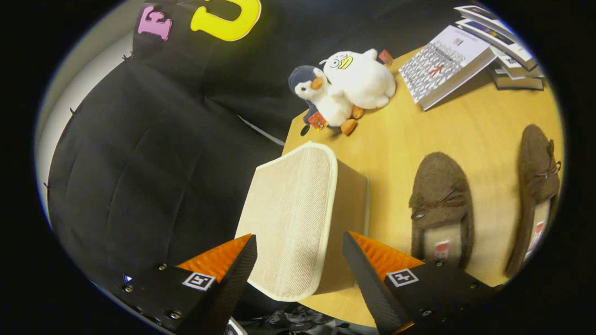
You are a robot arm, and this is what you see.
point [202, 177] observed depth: 90.4 cm
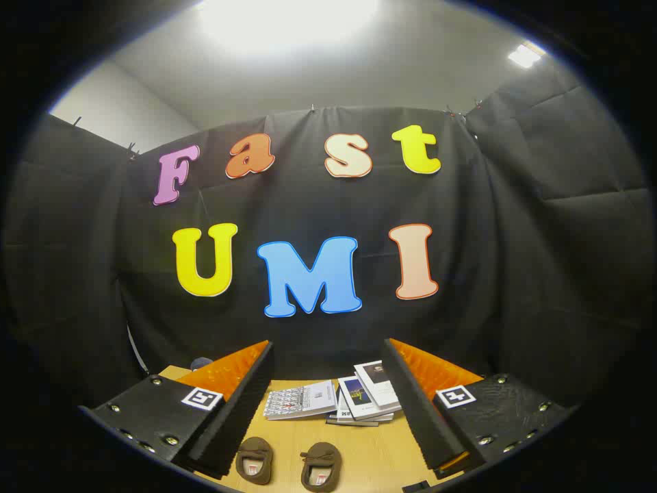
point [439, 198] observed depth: 74.6 cm
